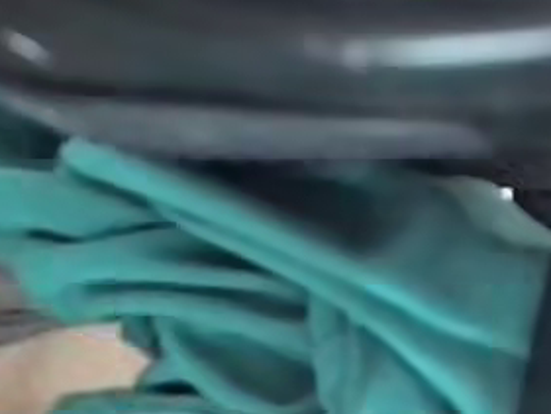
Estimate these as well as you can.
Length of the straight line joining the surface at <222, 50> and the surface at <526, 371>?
About 49 mm
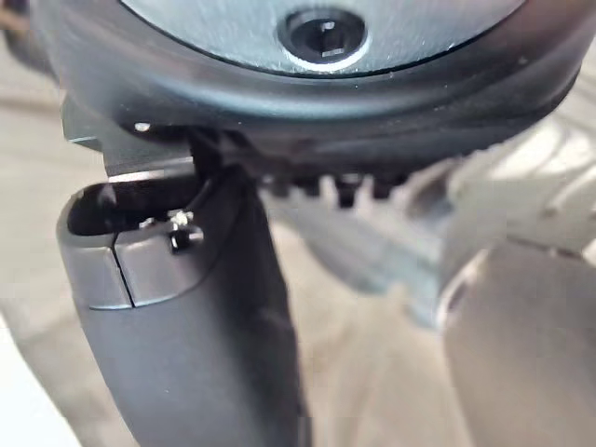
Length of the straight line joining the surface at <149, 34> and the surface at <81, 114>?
About 29 mm
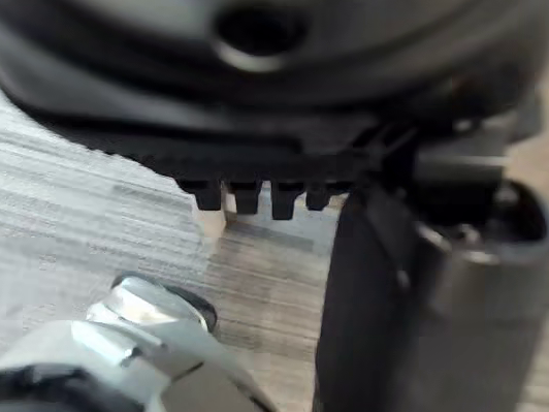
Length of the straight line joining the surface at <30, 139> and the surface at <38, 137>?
About 15 mm
